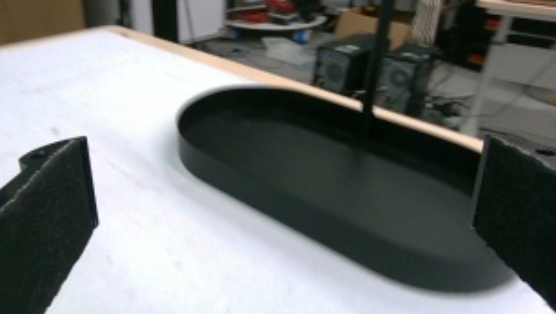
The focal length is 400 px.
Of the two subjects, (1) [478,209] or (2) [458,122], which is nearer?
(1) [478,209]

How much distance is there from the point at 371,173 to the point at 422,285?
4.78 inches

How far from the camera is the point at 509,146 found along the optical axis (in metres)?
0.089

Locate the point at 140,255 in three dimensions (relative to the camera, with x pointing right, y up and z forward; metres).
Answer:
(-0.089, -0.064, 0.252)

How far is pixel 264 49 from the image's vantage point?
2.804m

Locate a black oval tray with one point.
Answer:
[291,182]

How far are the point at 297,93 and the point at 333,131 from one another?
0.056 meters

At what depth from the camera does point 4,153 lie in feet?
1.088

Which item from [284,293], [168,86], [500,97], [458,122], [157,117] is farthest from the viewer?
[500,97]

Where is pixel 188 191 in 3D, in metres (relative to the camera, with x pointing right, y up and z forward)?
(-0.072, -0.027, 0.310)

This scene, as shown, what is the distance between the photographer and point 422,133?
36.2 cm

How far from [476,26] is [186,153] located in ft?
8.121

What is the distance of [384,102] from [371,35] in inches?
13.76

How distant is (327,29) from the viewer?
3.255 metres

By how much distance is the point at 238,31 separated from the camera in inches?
118.83

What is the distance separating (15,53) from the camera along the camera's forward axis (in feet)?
1.796

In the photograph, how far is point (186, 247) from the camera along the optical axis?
0.261 meters

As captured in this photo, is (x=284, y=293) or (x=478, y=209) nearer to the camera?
(x=478, y=209)
